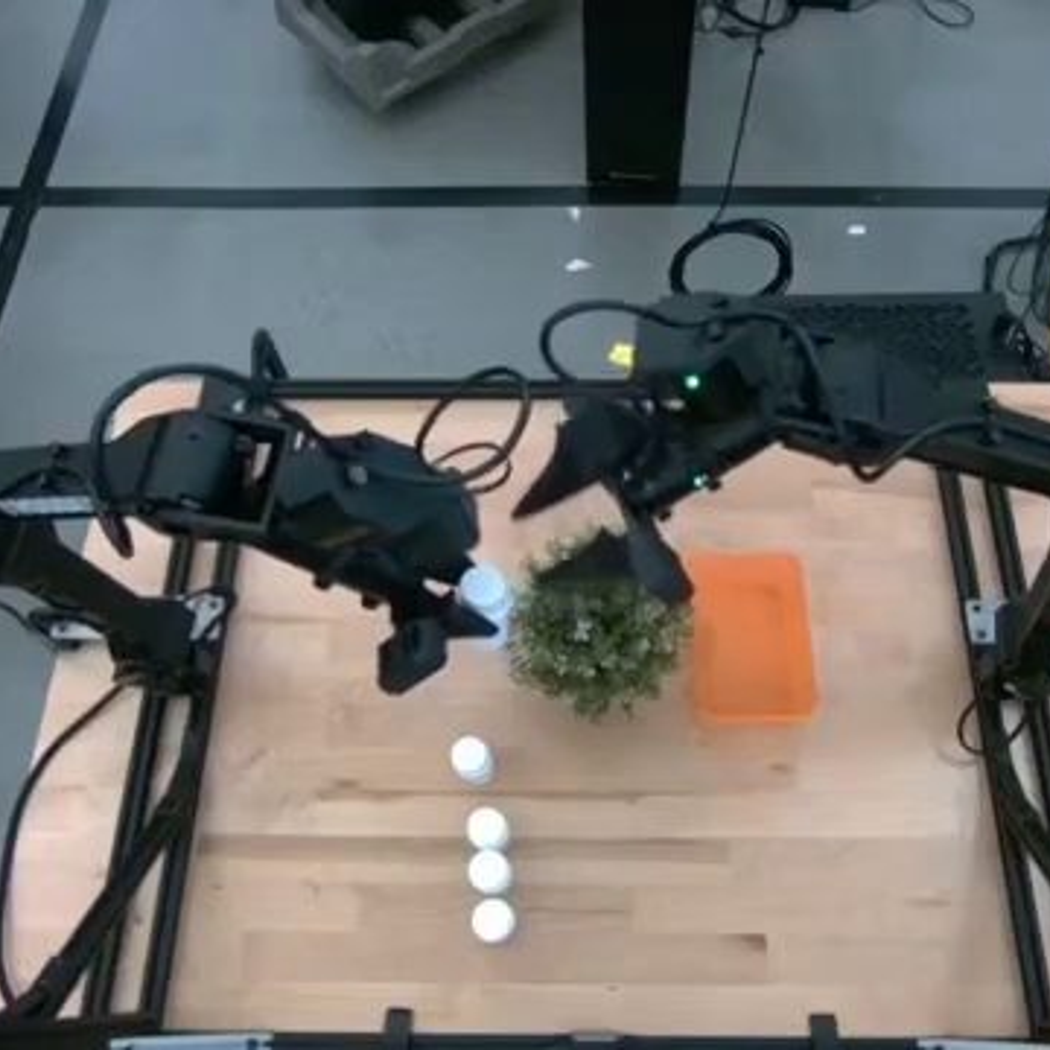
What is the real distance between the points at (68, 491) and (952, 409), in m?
0.564
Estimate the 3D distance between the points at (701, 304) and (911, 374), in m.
0.148
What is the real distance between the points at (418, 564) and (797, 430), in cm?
26.9
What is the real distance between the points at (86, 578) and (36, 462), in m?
0.230
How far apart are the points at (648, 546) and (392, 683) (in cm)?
19.5
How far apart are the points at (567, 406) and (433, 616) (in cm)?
17.8
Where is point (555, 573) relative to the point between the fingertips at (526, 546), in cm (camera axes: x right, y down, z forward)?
2.2, 1.8, -2.9
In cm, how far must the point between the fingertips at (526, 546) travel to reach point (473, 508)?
5.6
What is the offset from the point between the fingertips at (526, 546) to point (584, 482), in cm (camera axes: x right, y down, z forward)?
4.3, -4.8, 2.1
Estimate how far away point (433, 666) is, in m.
0.614
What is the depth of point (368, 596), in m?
0.666
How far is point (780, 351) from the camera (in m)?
0.593
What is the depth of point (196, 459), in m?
0.550
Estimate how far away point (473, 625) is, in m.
0.698
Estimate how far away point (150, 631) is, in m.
0.892
